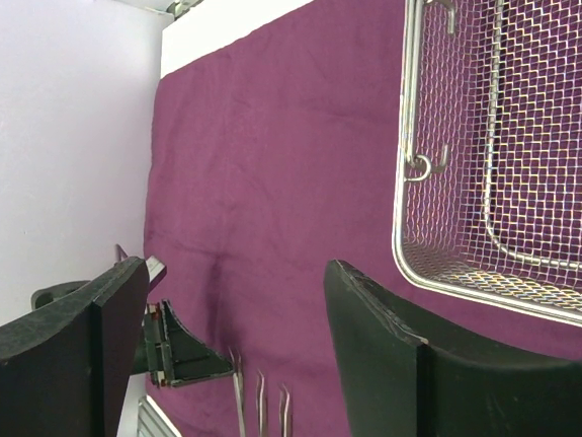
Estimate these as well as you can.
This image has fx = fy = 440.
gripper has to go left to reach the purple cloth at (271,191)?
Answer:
No
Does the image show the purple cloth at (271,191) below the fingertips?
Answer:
No
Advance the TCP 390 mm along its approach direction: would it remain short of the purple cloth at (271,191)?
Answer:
No
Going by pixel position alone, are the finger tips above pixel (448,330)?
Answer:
Yes
